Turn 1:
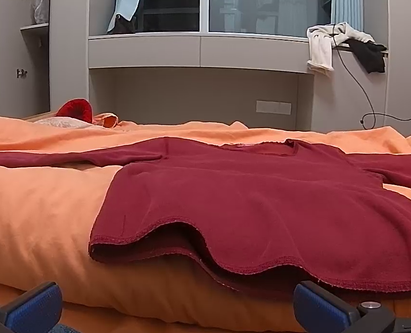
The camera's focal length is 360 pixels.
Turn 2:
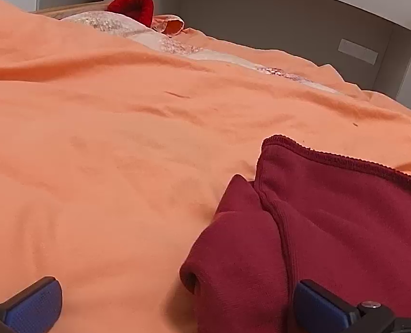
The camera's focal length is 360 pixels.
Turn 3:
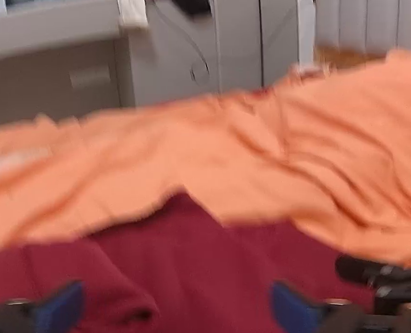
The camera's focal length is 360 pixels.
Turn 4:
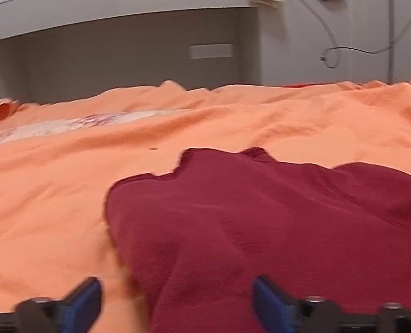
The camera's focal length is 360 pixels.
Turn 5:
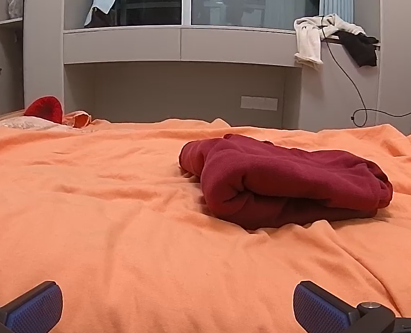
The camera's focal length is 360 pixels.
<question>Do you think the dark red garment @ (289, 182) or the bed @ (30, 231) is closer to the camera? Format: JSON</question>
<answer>{"estimate": "bed"}</answer>
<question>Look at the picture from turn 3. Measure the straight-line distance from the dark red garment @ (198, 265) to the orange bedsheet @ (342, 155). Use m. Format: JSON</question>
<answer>{"estimate_m": 0.28}</answer>
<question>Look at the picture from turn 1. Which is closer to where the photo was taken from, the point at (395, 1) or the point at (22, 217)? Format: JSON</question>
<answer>{"estimate": "point at (22, 217)"}</answer>
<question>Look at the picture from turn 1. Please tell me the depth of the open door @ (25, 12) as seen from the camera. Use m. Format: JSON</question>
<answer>{"estimate_m": 2.11}</answer>
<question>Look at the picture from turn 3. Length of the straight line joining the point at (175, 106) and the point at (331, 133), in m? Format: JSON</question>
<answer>{"estimate_m": 0.83}</answer>
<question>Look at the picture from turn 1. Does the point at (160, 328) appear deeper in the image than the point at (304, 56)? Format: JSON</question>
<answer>{"estimate": false}</answer>
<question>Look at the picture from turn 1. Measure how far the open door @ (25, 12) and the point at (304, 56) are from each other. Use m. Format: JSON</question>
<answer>{"estimate_m": 1.87}</answer>
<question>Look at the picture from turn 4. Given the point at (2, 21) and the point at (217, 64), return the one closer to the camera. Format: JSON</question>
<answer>{"estimate": "point at (2, 21)"}</answer>
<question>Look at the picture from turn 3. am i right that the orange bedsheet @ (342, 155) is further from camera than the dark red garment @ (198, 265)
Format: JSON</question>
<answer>{"estimate": true}</answer>
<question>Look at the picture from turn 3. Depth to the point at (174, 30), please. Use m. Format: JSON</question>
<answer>{"estimate_m": 1.75}</answer>
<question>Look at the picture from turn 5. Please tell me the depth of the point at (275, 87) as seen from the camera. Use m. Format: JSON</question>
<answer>{"estimate_m": 2.45}</answer>
